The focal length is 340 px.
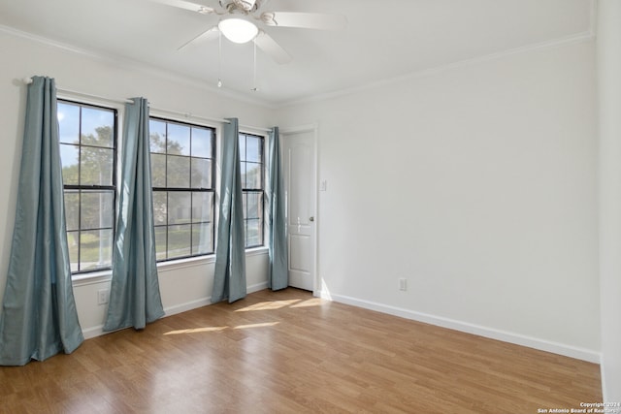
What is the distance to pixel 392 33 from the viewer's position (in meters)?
2.77

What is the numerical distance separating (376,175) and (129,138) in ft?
8.56

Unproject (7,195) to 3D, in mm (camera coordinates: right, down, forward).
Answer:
(-2395, -92, 2719)

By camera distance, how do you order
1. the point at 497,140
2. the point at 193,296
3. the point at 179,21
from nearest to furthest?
1. the point at 179,21
2. the point at 497,140
3. the point at 193,296

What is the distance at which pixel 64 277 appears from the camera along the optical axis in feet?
9.34

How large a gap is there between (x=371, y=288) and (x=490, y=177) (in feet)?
5.78

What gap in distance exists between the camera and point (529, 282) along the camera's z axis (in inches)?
119

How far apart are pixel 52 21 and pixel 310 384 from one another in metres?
3.32

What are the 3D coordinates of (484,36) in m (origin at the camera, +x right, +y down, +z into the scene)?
(1.42, -1.40, 2.81)

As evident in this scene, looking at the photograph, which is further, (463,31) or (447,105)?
(447,105)

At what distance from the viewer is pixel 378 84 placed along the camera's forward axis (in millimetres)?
3902

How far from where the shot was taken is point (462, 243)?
11.0 ft

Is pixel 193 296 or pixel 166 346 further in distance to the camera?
pixel 193 296

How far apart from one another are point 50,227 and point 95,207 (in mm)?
507

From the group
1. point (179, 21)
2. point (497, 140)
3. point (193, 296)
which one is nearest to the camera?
point (179, 21)

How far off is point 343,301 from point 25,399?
3.04 m

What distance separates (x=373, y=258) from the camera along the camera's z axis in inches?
157

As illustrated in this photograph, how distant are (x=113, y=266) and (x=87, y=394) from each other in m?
1.26

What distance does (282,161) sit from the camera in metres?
4.95

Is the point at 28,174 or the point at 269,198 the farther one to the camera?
the point at 269,198

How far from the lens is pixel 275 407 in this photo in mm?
2139

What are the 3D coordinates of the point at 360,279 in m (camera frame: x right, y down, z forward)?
(0.60, 0.87, 4.11)

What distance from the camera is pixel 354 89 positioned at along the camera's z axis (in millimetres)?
4094
